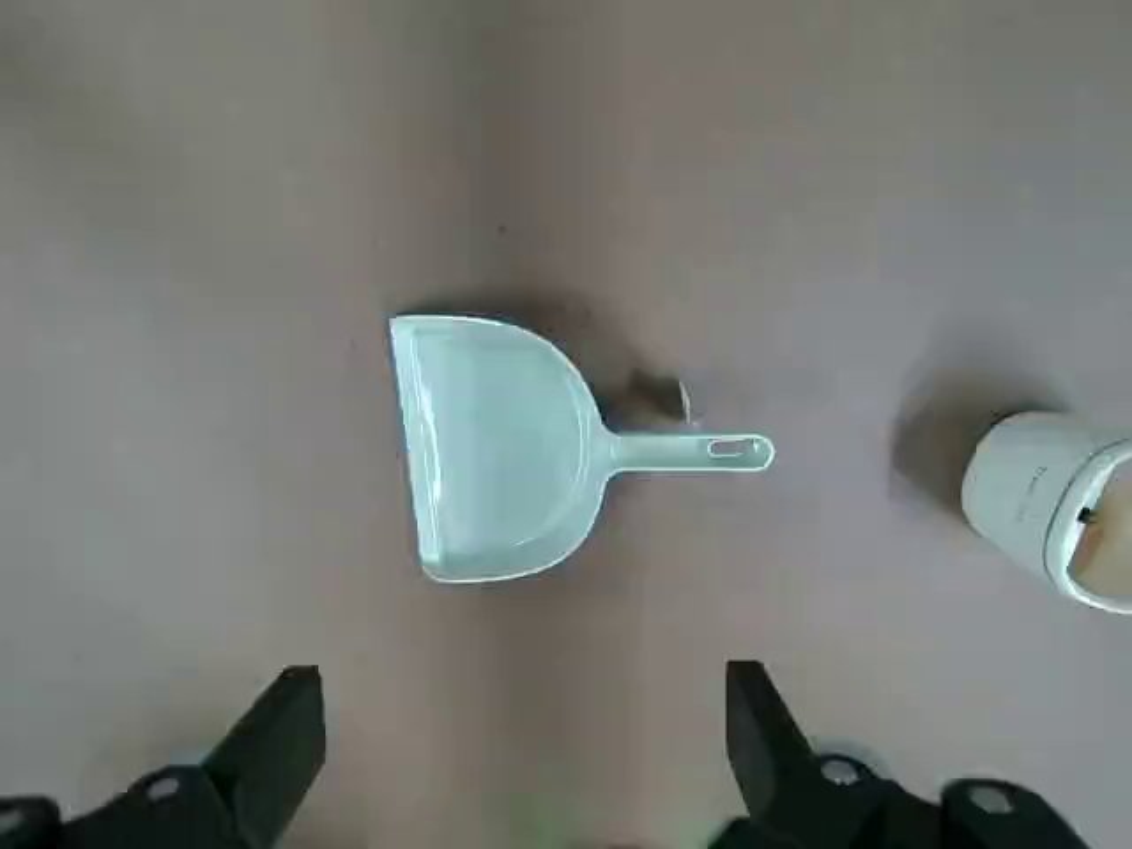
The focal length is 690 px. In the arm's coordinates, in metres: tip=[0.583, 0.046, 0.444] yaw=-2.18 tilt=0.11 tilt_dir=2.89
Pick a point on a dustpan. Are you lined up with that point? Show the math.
Dustpan: at (513, 451)
Where the gripper would land: (539, 379)
Error right in the picture ≈ -0.024 m
Error up in the picture ≈ -0.064 m
Picture right, in the arm's axes = (cos(yaw), sin(yaw)) = (cos(-2.18), sin(-2.18)) = (-0.572, -0.820)
Picture up, in the arm's axes = (-sin(yaw), cos(yaw)) = (0.820, -0.572)
Move = error right × picture right + error up × picture up = -0.024 × (-0.572, -0.820) + (-0.064) × (0.820, -0.572) = (-0.039, 0.056) m
Target = tip + move = (0.583, 0.046) + (-0.039, 0.056) = (0.544, 0.102) m
Length of the move = √((-0.039)² + 0.056²) = 0.068 m
Lined up (within 0.02 m)? 0.068 ≥ 0.02, so no
